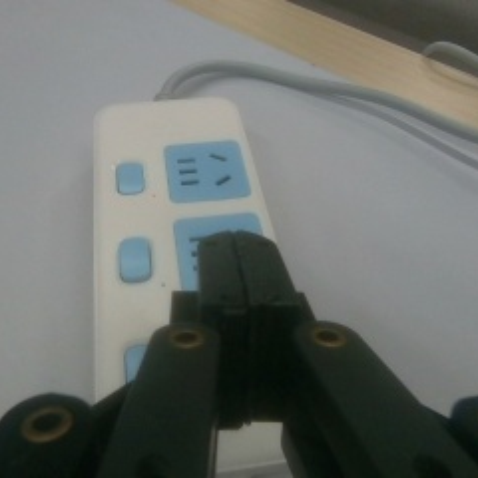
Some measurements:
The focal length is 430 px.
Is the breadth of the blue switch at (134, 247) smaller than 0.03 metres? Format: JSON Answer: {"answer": true}
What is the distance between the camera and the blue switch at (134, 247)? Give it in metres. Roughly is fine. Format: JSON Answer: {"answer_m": 0.17}
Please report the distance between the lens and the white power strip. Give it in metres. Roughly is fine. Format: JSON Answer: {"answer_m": 0.18}
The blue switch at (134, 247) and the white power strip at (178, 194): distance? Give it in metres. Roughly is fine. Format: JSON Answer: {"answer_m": 0.03}
